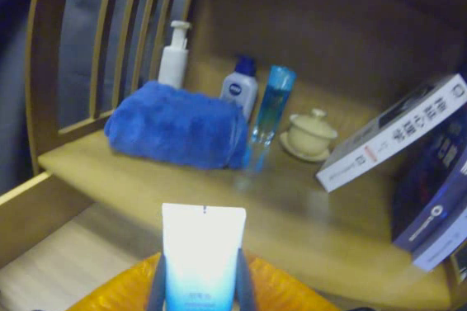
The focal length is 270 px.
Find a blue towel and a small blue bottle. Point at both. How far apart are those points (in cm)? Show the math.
Blue towel: at (172, 125), depth ≈ 29.8 cm
Small blue bottle: at (282, 76), depth ≈ 36.3 cm
Offset in the image plane ≈ 17.4 cm
Depth offset = 36.3 - 29.8 = 6.5 cm
Straight-line distance = sqrt(offset in the image plane^2 + depth offset^2) = sqrt(17.4^2 + 6.5^2) = 18.6 cm
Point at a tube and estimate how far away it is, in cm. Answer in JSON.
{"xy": [201, 227], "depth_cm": 12.7}
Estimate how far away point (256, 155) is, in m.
0.39
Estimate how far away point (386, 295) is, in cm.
18.1
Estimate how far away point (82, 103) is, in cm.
61.9
